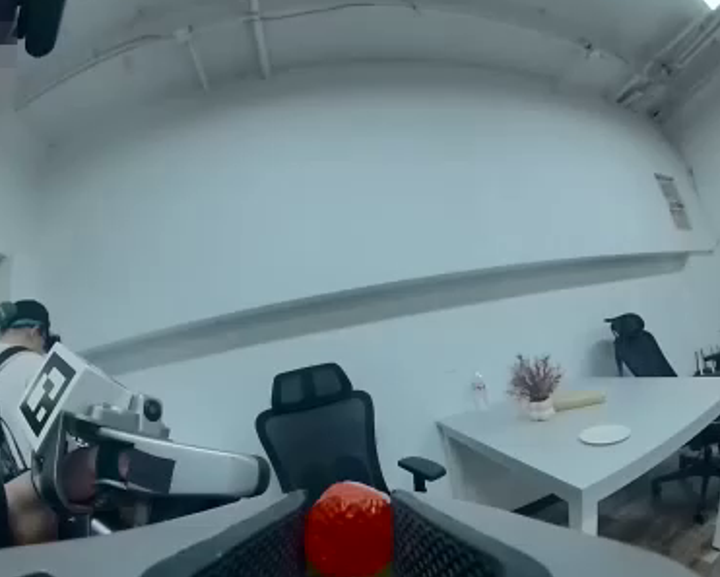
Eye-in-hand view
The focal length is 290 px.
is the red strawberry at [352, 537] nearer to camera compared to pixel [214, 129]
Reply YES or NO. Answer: YES
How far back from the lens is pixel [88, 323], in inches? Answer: around 48.4 inches
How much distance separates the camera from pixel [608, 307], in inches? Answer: around 68.0 inches
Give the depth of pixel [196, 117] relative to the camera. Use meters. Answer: around 1.603 meters
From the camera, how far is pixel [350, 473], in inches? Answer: around 42.4 inches
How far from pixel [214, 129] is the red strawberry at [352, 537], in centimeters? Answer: around 201.9 centimeters
